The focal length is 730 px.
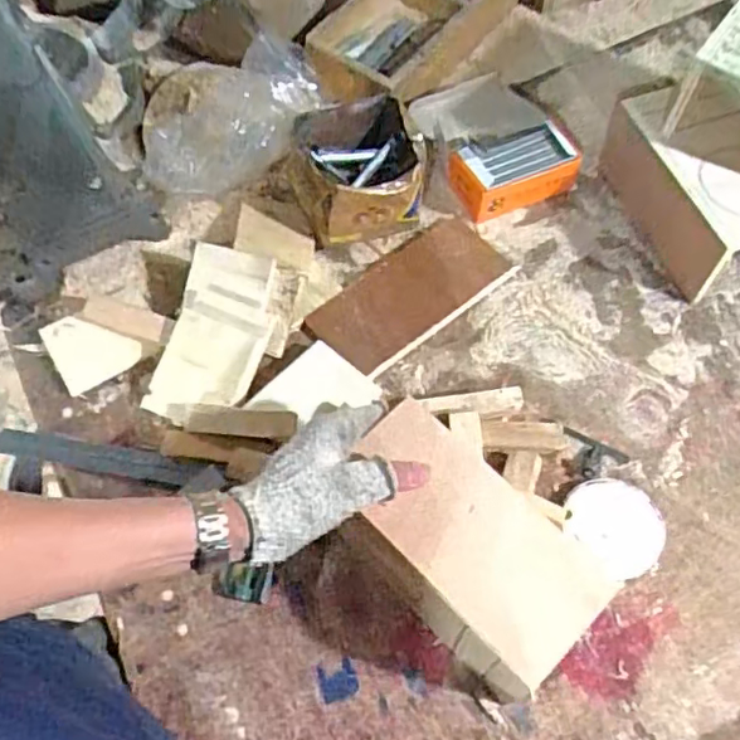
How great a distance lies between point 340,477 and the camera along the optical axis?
1.660 feet

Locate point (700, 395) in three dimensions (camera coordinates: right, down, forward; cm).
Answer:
(29.9, 2.3, 66.6)

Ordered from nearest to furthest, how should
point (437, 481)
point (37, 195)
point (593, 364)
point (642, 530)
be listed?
point (437, 481) → point (642, 530) → point (593, 364) → point (37, 195)

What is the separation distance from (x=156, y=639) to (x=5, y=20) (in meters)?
0.75

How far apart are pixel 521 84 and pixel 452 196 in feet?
0.63

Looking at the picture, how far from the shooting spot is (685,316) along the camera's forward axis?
2.298 feet

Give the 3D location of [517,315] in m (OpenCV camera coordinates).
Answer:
(0.143, -0.053, 0.712)

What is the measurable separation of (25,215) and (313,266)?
30.2 centimetres

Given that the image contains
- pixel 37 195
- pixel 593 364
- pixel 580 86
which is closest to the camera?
pixel 593 364

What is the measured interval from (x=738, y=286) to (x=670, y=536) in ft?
0.87

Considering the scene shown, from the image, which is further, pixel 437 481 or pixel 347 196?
pixel 347 196

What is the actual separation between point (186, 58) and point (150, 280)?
0.30m

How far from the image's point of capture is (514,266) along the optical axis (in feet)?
2.41

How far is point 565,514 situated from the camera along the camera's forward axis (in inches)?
23.93

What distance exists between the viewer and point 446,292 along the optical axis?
714 mm

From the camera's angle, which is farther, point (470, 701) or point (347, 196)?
point (347, 196)

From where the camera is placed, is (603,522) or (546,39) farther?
(546,39)

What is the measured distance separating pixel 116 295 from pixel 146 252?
0.06 meters

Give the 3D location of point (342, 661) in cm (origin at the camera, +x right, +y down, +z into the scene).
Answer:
(-2.1, 22.8, 57.5)

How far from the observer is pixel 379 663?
57.4cm

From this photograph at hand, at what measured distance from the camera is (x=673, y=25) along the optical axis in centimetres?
85.4

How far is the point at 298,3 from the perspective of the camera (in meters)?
0.84

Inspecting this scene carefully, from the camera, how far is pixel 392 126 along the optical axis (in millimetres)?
758
